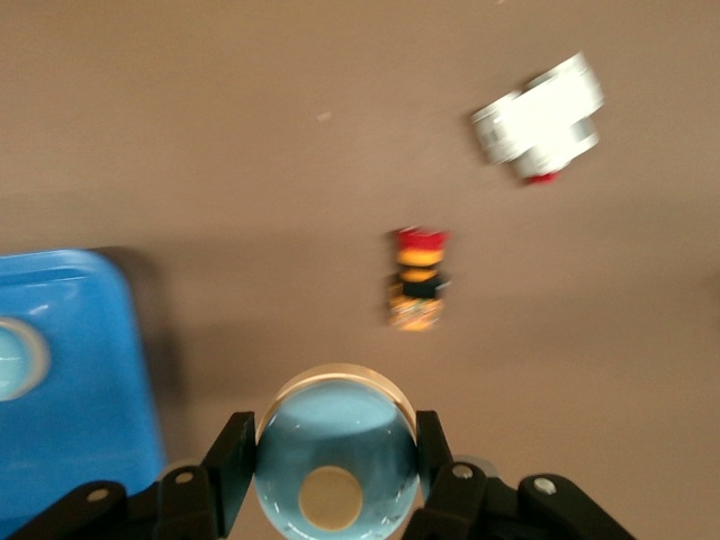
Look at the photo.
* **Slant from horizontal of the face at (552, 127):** 1°
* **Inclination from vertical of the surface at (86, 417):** 89°
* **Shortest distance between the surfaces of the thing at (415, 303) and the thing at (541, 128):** 2.8 inches
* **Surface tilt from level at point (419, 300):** 1°
